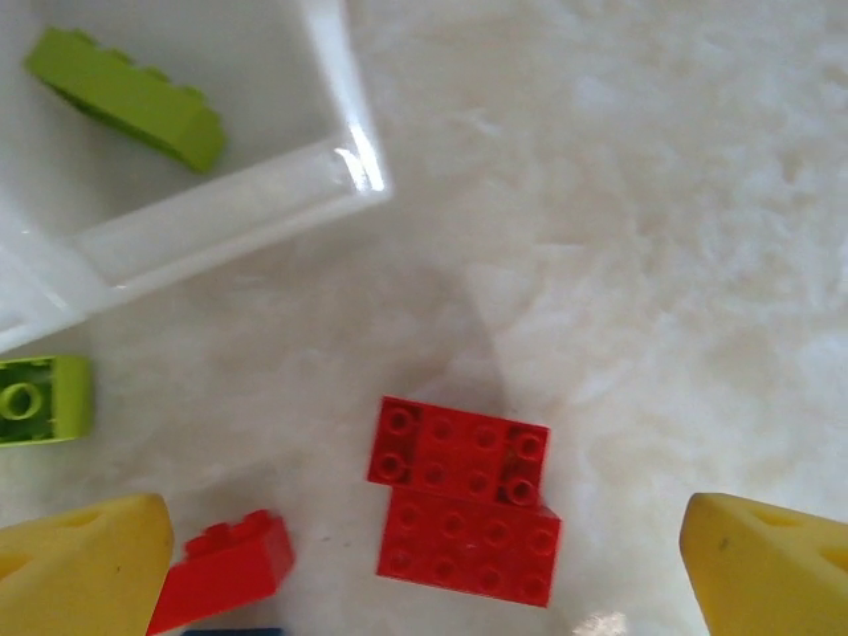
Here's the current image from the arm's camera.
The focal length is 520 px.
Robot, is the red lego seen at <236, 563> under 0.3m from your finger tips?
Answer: yes
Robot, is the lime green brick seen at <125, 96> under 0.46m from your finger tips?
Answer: yes
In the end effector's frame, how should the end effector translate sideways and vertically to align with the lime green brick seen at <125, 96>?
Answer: left by 0.108m, then up by 0.065m
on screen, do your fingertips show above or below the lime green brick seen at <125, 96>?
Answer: below
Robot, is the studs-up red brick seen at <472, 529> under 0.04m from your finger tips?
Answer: no
